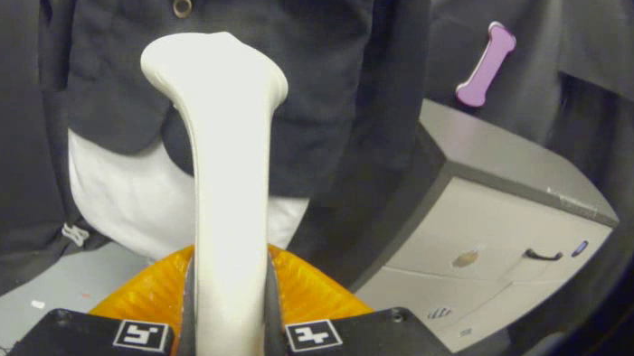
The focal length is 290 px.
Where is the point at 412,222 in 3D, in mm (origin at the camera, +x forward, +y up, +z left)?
(305, -58, -107)

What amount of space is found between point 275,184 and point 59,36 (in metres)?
0.366

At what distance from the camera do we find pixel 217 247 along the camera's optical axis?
0.118m

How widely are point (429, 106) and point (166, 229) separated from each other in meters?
0.452

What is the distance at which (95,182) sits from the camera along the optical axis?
29.8cm

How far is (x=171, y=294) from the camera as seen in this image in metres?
0.094

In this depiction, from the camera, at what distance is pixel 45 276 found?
32.31 inches

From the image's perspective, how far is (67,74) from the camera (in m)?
0.263

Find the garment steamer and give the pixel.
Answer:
(227,182)

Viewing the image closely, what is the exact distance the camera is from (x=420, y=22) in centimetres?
26.8

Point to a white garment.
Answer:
[128, 201]

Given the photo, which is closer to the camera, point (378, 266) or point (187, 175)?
point (187, 175)

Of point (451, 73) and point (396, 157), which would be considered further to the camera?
point (451, 73)

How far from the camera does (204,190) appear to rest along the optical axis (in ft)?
0.418

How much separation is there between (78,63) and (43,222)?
3.918ft

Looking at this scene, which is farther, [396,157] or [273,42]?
[396,157]

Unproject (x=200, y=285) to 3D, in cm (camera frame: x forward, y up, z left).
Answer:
(10.9, -5.5, 4.5)

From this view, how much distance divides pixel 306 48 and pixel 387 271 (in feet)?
1.032

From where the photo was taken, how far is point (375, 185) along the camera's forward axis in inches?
15.10

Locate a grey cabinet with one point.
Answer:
(489, 208)
